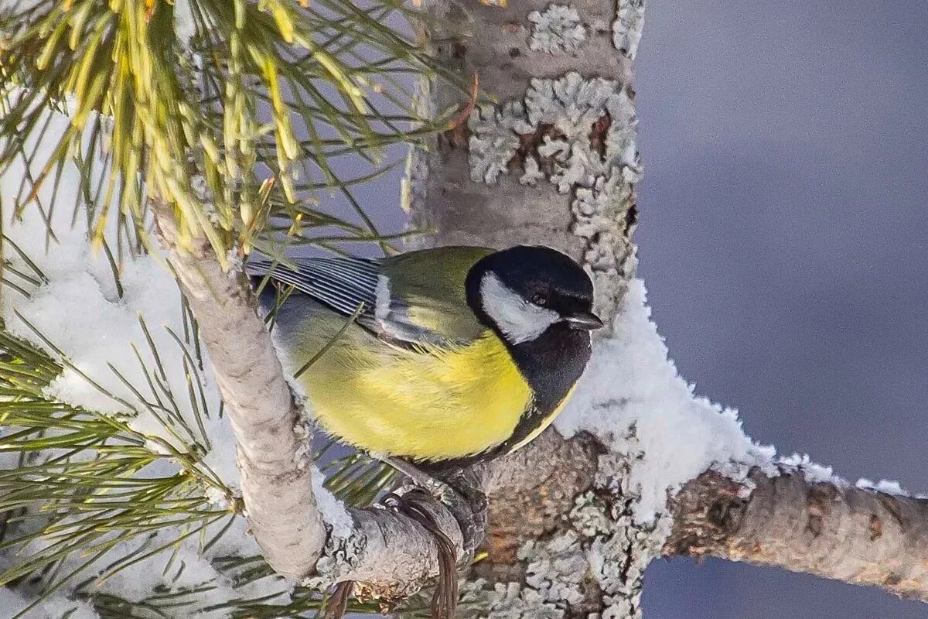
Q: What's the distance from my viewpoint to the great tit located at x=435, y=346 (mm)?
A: about 457 millimeters
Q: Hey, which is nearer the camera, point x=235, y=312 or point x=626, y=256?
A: point x=235, y=312
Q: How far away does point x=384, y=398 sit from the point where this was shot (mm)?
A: about 447 millimeters
